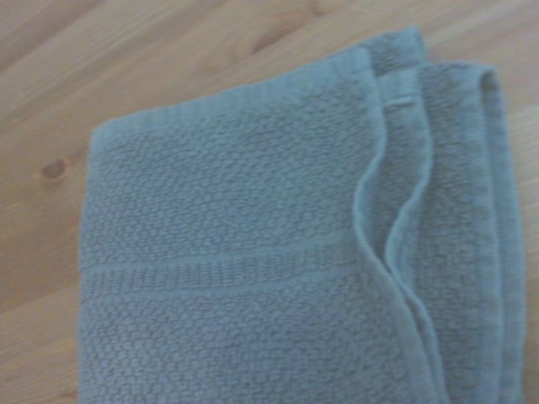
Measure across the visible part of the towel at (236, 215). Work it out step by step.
True size ≈ 19.9 cm
Edges: (82, 215), (518, 215)
Size in the image = 518 - 82 = 436 px
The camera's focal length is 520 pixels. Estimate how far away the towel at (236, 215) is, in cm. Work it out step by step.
Depth = focal length × true size / size in the image = 520 × 19.9 / 436 = 23.7 cm
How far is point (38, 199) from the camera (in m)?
0.35
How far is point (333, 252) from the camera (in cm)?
21.2
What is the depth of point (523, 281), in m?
0.19
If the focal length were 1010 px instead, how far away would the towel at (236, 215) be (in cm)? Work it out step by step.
Depth = focal length × true size / size in the image = 1010 × 19.9 / 436 = 46.1 cm
